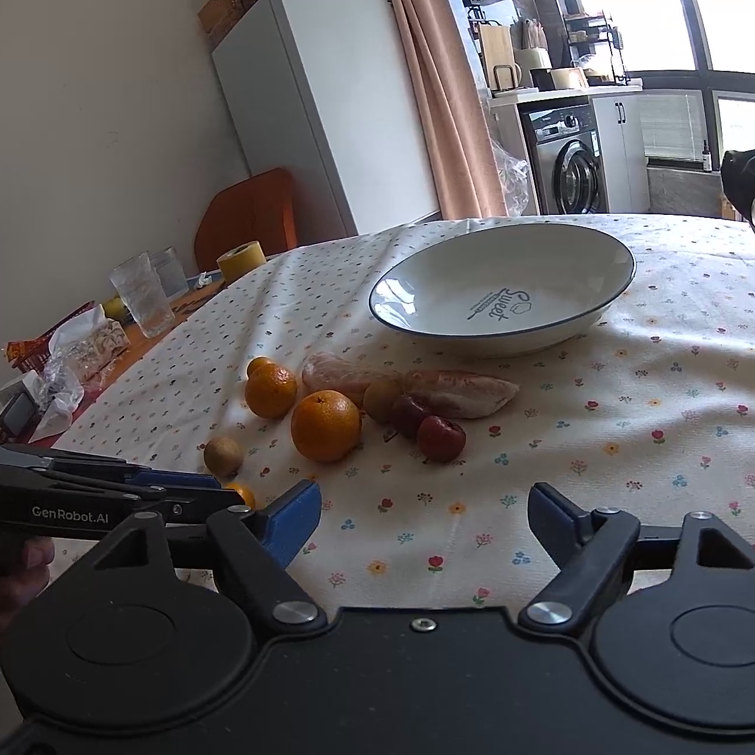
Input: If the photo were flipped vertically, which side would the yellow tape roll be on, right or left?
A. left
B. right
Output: A
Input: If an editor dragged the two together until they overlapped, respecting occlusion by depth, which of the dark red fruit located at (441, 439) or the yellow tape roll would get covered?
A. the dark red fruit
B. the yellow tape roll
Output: B
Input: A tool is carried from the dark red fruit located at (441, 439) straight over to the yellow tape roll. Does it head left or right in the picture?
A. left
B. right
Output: A
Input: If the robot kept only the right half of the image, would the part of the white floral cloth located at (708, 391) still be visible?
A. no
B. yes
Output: B
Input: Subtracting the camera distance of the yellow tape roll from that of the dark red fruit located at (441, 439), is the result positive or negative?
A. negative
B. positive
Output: A
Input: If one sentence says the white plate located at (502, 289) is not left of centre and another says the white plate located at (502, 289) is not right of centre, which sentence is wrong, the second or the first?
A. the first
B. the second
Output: B
